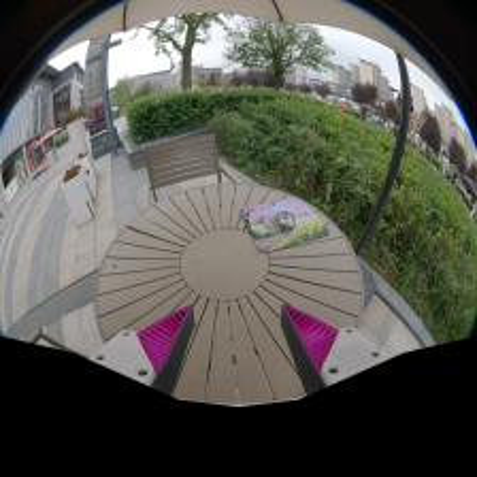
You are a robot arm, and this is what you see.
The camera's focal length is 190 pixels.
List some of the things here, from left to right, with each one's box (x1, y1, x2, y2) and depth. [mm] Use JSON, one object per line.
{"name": "white planter box", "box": [77, 155, 98, 200], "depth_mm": 2272}
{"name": "green hedge", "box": [126, 87, 283, 143], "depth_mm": 2612}
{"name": "brown slatted chair", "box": [145, 128, 234, 202], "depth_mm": 1125}
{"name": "colorful floral cloth", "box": [238, 198, 330, 253], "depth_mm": 636}

